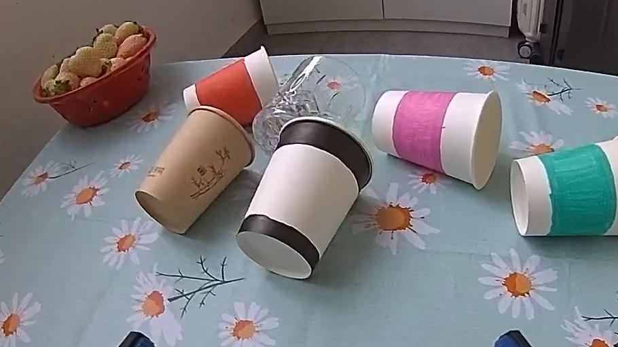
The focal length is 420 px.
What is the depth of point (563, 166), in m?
0.239
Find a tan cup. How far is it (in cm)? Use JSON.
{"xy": [210, 149], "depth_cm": 31.1}
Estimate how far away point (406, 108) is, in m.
0.308
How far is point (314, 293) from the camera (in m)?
0.273
